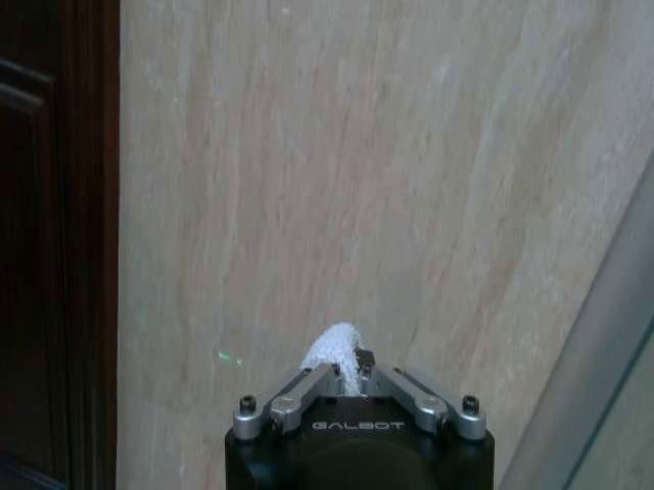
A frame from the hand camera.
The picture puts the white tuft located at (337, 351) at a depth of 0.184 metres.
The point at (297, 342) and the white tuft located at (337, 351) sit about 0.190 metres from each other.
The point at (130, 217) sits 0.375 metres from the camera.
